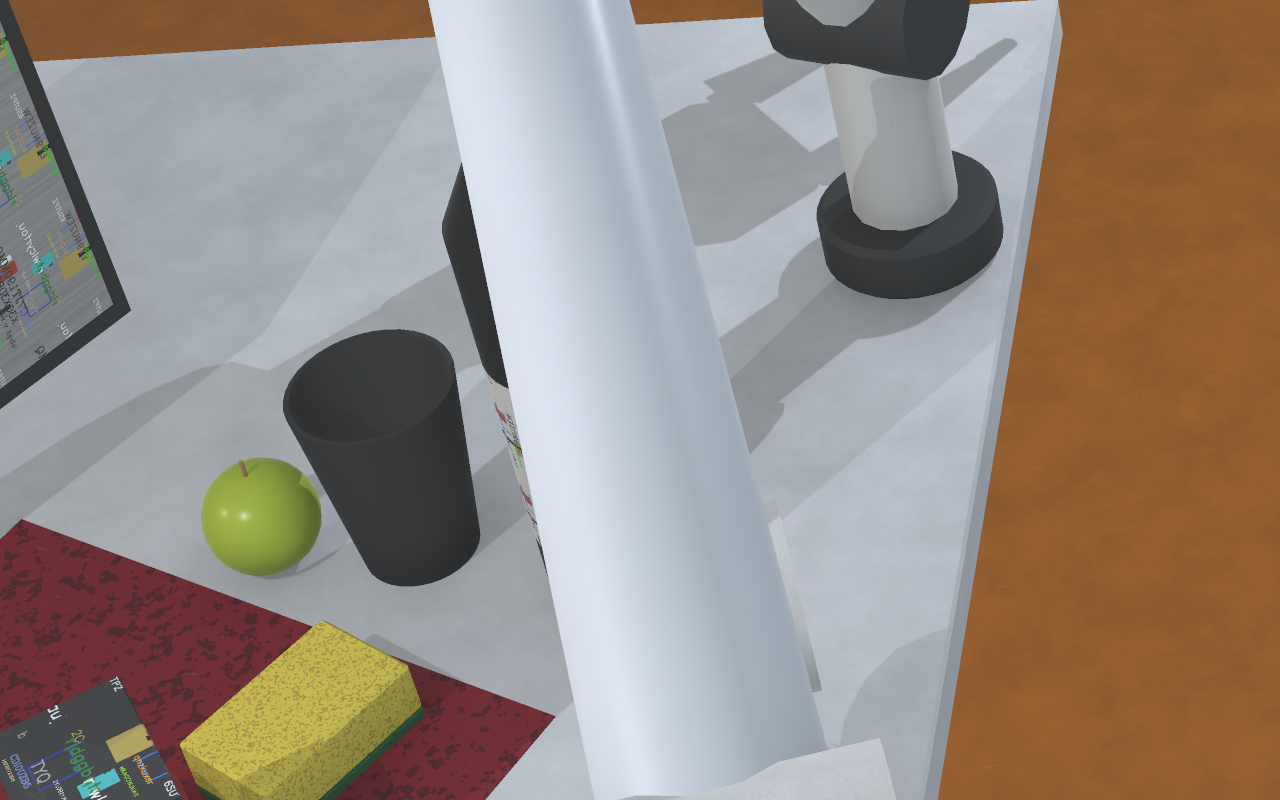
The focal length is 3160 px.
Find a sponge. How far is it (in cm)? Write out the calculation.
Location: (305, 722)
Edges: (257, 675), (350, 782)
Size in the image = sqrt((350 - 257)^2 + (782 - 675)^2) = 142 px
True size: about 7.3 cm
Distance from the camera = focal length * true size / size in the image = 3160 * 7.3 / 142 = 162.5 cm
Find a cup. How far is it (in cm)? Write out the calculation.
Location: (399, 472)
Edges: (360, 334), (399, 585)
Size in the image = sqrt((399 - 360)^2 + (585 - 334)^2) = 254 px
True size: about 13.3 cm
Distance from the camera = focal length * true size / size in the image = 3160 * 13.3 / 254 = 165.5 cm
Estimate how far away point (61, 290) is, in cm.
168.4
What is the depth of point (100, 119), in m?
2.08
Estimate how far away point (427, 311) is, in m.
1.84
